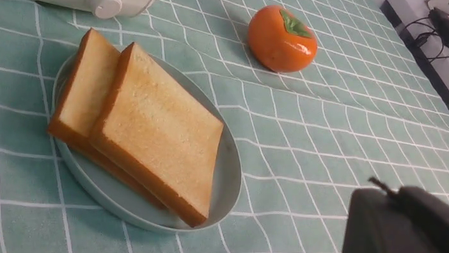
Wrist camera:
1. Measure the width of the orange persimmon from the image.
0.087 m.
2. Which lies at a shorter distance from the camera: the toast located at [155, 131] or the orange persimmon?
The toast.
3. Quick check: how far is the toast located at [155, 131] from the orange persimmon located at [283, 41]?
0.281 m.
